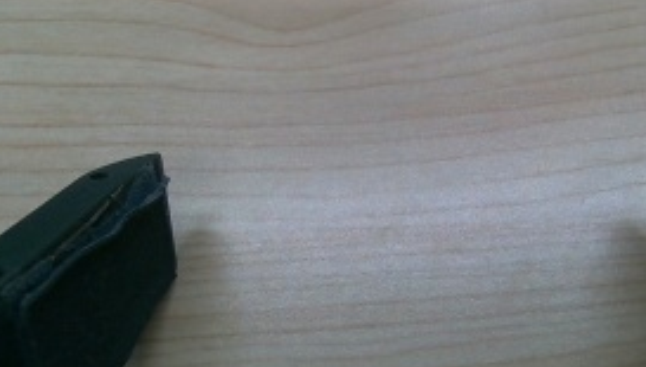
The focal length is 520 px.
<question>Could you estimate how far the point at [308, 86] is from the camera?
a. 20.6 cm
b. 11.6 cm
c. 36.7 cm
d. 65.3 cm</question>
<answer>b.</answer>
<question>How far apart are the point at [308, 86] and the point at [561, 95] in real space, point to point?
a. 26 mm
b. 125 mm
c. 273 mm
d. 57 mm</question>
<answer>d.</answer>
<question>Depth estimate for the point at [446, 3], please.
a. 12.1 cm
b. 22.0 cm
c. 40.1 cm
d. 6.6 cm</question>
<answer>a.</answer>
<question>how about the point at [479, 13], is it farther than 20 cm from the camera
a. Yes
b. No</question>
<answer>b.</answer>
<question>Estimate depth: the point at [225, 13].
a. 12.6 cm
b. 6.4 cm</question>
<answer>a.</answer>
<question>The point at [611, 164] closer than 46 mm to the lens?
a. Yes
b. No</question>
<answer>b.</answer>
